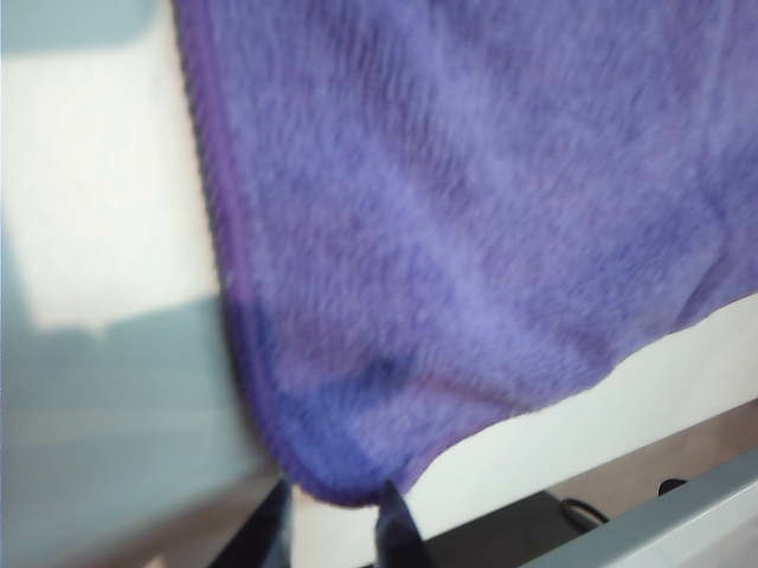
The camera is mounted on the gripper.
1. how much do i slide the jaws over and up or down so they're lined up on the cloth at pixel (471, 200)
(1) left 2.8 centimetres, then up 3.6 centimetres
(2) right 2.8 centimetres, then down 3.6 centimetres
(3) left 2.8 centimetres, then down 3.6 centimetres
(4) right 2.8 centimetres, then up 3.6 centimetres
(4)
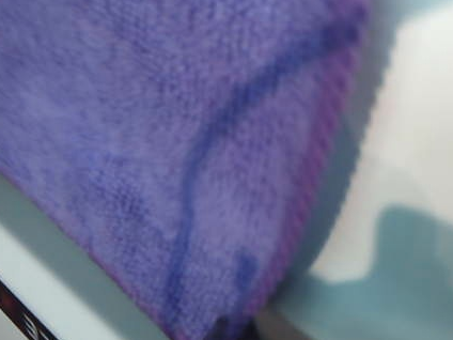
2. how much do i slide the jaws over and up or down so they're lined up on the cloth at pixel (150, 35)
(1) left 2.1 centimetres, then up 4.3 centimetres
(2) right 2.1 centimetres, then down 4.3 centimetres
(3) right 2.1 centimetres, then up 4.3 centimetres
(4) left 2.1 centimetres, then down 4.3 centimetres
(1)
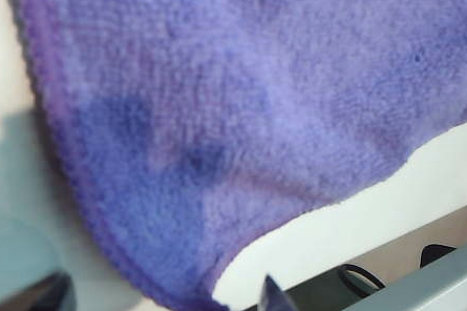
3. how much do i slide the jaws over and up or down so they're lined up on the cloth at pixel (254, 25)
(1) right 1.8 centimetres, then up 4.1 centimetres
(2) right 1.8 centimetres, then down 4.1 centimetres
(1)
